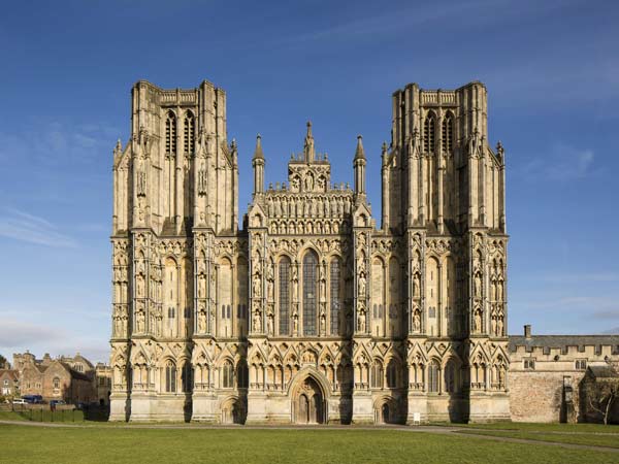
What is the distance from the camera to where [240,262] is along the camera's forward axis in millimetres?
76750

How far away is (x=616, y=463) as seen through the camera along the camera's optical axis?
35.0 metres

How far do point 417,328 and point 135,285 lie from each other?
991 inches

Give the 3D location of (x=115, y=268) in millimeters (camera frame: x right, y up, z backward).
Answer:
(-17572, -3309, -75750)

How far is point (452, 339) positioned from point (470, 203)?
12401mm

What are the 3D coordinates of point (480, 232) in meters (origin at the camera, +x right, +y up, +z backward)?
(15.29, -0.05, -75.06)

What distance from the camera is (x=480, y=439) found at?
4916 cm

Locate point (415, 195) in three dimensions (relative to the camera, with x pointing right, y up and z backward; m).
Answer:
(9.72, 3.37, -77.06)

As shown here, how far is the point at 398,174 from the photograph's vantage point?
7906 cm

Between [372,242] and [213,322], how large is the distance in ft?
53.0

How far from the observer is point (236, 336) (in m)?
75.4

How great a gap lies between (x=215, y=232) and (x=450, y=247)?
2161cm

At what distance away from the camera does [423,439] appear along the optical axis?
49031mm

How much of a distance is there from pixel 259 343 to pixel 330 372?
22.7ft

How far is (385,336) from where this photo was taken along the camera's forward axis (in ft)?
249

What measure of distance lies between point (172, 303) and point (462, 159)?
30.0 meters

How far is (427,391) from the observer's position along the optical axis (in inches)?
2931

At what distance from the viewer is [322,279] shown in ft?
249
